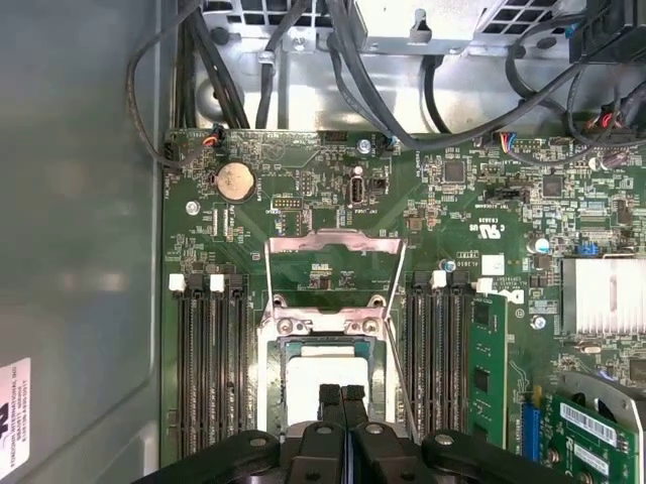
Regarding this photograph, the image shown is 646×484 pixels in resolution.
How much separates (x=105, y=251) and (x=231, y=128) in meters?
0.099

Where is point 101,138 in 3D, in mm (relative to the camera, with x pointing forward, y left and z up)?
(158, 87, 43)

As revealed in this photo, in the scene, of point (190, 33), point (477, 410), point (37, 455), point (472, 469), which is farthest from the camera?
point (190, 33)

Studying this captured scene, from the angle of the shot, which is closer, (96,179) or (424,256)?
(96,179)

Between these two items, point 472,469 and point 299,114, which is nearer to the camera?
point 472,469

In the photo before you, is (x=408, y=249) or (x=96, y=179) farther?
(x=408, y=249)

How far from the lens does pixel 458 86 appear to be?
0.796 feet

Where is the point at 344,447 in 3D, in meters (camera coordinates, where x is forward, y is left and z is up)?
(0.108, -0.007, -0.054)

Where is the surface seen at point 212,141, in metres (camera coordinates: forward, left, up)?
(0.200, 0.054, 0.053)

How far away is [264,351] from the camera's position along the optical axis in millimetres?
218

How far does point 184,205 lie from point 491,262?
17.5 cm

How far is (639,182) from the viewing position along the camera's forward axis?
0.232 metres

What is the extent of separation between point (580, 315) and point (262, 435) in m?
0.193

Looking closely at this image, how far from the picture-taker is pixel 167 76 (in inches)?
8.86

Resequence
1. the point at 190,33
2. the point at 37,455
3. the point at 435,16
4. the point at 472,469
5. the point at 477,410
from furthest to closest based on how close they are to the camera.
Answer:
the point at 190,33 > the point at 477,410 > the point at 435,16 > the point at 37,455 > the point at 472,469

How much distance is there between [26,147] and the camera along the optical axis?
0.374 feet

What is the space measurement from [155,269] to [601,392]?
0.732ft

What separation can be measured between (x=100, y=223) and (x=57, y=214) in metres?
0.029

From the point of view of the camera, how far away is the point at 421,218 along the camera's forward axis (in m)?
0.225

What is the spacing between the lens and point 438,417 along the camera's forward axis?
0.221 meters

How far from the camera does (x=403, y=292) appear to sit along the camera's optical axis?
8.81 inches

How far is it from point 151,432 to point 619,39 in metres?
0.287

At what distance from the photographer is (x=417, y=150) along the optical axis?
22.7 centimetres
